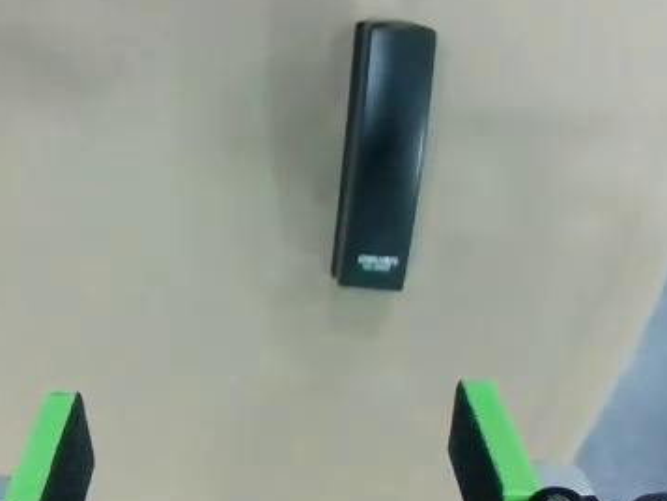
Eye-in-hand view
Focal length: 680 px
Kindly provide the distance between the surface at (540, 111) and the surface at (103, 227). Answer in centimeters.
21.7 cm
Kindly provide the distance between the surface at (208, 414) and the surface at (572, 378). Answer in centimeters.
18.7 cm
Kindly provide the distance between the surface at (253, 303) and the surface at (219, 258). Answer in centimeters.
2.7 cm
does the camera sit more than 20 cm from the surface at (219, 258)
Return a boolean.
true
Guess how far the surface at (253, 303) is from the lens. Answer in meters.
0.320 m
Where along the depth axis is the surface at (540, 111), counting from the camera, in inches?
12.3 in
